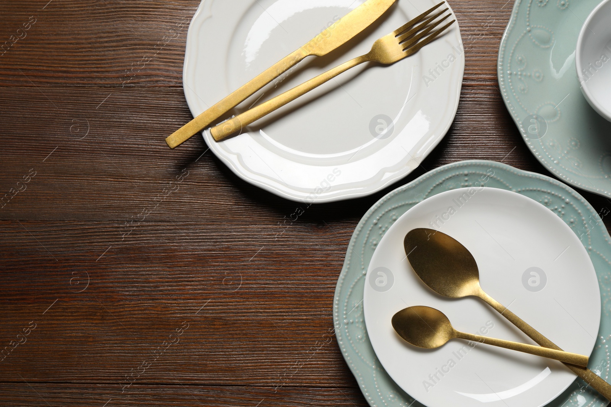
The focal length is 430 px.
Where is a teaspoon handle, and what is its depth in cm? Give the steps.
Location: (528, 349)
Endpoints: (456, 333), (587, 361)
Size in the image = sqrt((587 - 456)^2 + (361 - 333)^2) = 134 px
Real size: about 9.4 cm
Depth = focal length * real size / size in the image = 430 * 9.4 / 134 = 30.2 cm
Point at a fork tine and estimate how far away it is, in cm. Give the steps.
Location: (420, 26)
Endpoints: (397, 40), (447, 8)
Size in the image = sqrt((447 - 397)^2 + (40 - 8)^2) = 59 px
Real size: about 4.6 cm
Depth = focal length * real size / size in the image = 430 * 4.6 / 59 = 33.5 cm
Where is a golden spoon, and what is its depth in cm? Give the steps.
Location: (443, 331)
Endpoints: (392, 320), (586, 361)
Size in the image = sqrt((586 - 392)^2 + (361 - 320)^2) = 198 px
Real size: about 14.3 cm
Depth = focal length * real size / size in the image = 430 * 14.3 / 198 = 31.1 cm
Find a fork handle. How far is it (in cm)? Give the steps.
Location: (281, 100)
Endpoints: (212, 135), (368, 55)
Size in the image = sqrt((368 - 212)^2 + (135 - 55)^2) = 175 px
Real size: about 13.4 cm
Depth = focal length * real size / size in the image = 430 * 13.4 / 175 = 32.9 cm
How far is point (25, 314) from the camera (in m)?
0.349
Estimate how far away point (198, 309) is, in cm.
34.4
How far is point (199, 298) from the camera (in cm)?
34.5
